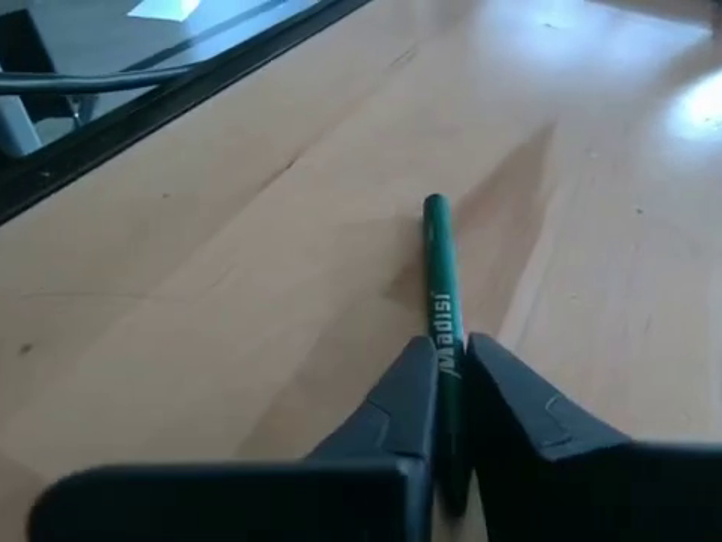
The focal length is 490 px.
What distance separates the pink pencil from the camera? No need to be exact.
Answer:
Pink pencil not visible.
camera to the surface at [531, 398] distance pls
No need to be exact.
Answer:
3 inches.
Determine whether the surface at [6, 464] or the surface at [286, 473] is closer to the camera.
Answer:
The surface at [286, 473].
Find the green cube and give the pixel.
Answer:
Not visible.
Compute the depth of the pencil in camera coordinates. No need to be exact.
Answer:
4 inches.
